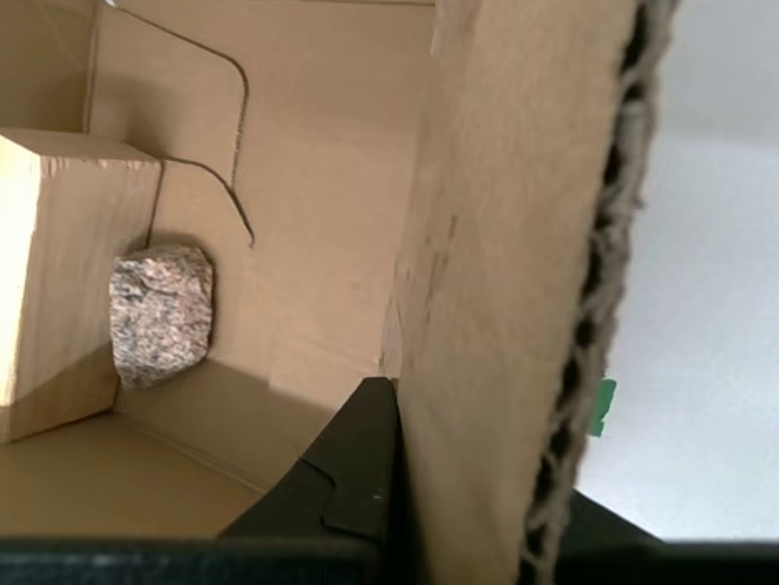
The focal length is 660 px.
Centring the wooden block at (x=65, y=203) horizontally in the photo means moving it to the right.
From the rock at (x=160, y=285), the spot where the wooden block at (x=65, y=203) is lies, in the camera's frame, 3 cm left, 3 cm up and 2 cm back.
